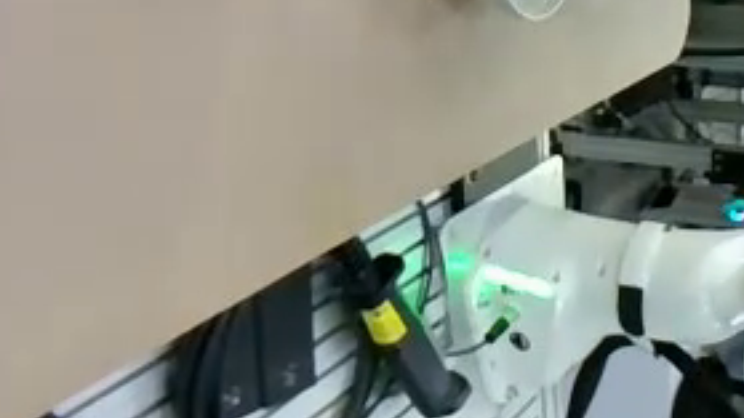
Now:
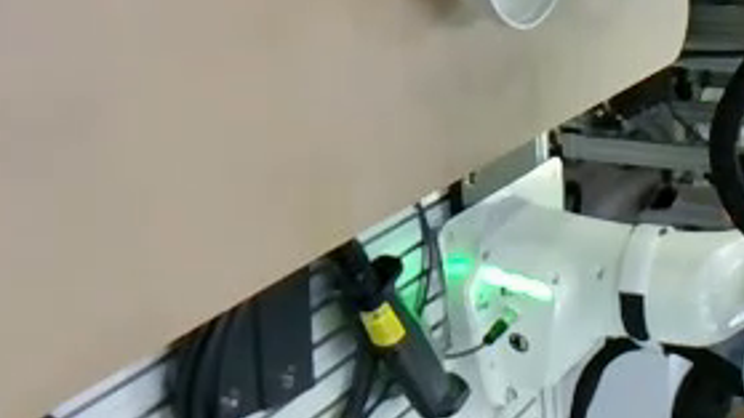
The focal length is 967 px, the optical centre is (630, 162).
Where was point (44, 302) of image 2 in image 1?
[46, 299]
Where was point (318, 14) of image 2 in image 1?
[321, 12]
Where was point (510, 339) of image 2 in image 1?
[511, 337]
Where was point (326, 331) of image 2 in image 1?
[327, 329]
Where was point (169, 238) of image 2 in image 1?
[171, 235]
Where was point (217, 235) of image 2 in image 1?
[219, 233]
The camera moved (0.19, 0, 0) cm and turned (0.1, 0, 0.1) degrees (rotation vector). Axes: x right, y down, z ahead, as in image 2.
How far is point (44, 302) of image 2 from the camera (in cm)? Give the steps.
Match in image 1: (46, 299)
Lens distortion: too large to triangulate
Estimated depth ≈ 37.7 cm
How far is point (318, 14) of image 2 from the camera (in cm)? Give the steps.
Match in image 1: (321, 12)
Lens distortion: too large to triangulate
Estimated depth ≈ 54.5 cm
